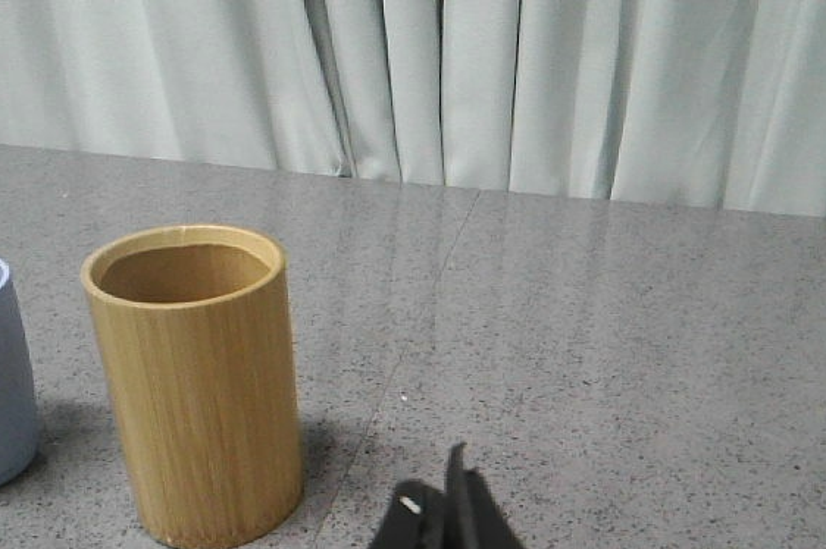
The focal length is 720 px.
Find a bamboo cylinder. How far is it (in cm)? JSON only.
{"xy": [165, 316], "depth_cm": 27.6}
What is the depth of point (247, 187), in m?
0.78
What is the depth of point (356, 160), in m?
0.81
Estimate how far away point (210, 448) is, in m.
0.31
